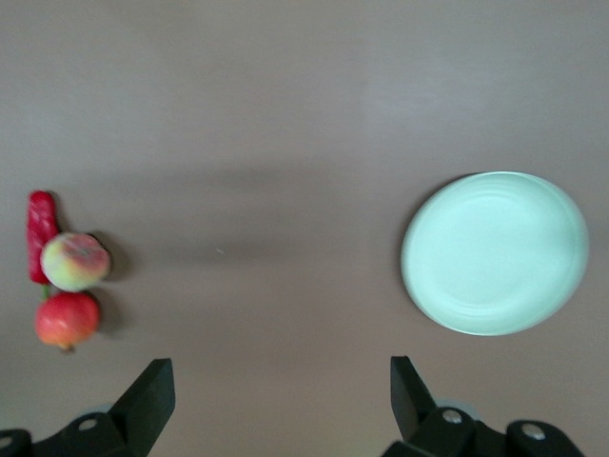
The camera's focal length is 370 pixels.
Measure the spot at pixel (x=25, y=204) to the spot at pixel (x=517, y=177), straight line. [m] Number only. 0.694
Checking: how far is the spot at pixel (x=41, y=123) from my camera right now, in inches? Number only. 20.2
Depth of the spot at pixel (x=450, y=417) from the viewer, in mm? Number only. 102
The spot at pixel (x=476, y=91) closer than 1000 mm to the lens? Yes
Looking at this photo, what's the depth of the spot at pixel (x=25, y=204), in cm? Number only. 54.4
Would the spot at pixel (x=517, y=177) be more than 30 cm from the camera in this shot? Yes
